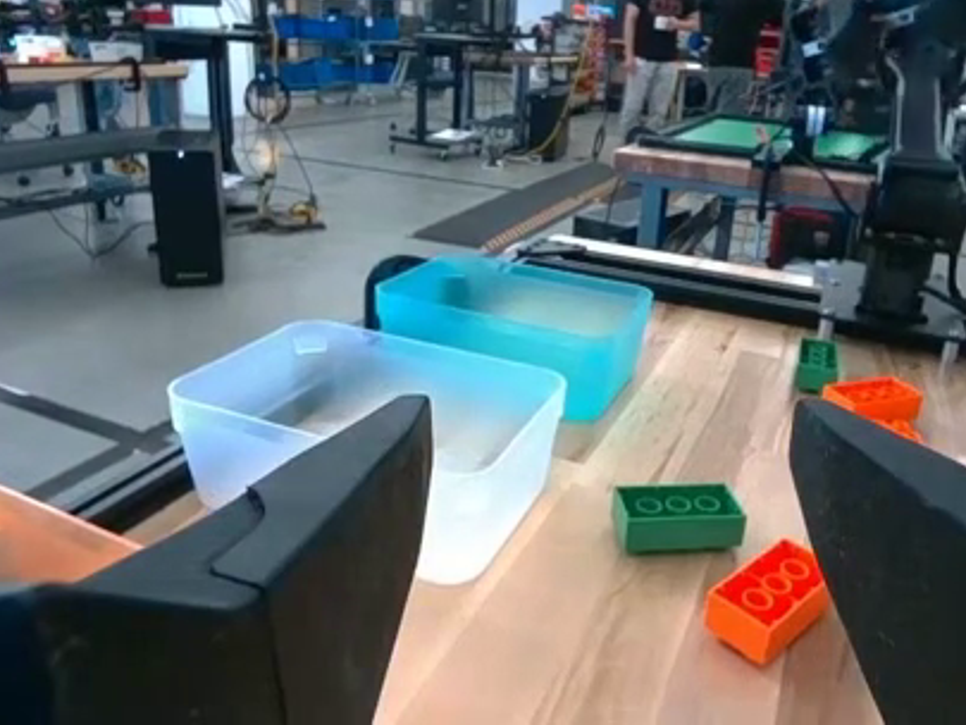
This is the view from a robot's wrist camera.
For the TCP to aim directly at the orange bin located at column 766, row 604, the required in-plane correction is 81 millimeters to the right and 182 millimeters down.
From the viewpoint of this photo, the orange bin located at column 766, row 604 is 335 millimeters away.
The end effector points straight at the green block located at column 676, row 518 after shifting 50 millimeters to the right and 182 millimeters down.
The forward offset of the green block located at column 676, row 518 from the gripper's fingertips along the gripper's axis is 236 millimeters.
